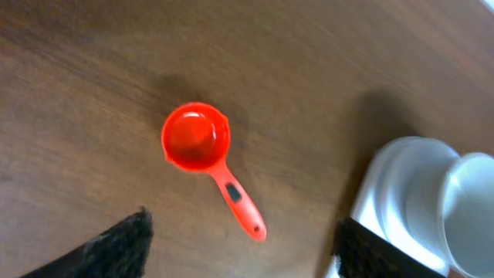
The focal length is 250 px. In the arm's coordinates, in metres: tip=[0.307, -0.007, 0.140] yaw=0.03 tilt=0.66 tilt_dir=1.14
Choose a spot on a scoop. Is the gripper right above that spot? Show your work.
Scoop: pixel (196, 127)
Where the gripper would land: (194, 193)
Error right in the picture: about -0.002 m
Error up in the picture: about 0.061 m
Picture right, in the arm's axes = (cos(yaw), sin(yaw)) = (cos(0.03), sin(0.03)) = (1.000, 0.030)
Picture up, in the arm's axes = (-sin(yaw), cos(yaw)) = (-0.030, 1.000)
Move = error right * picture right + error up * picture up = -0.002 * (1.000, 0.030) + 0.061 * (-0.030, 1.000) = (-0.004, 0.061) m
Target = tip + move = (0.307, -0.007) + (-0.004, 0.061) = (0.303, 0.054) m
Distance to move = sqrt((-0.004)^2 + 0.061^2) = 0.061 m
Lined up (within 0.02 m)? 0.061 >= 0.02, so no
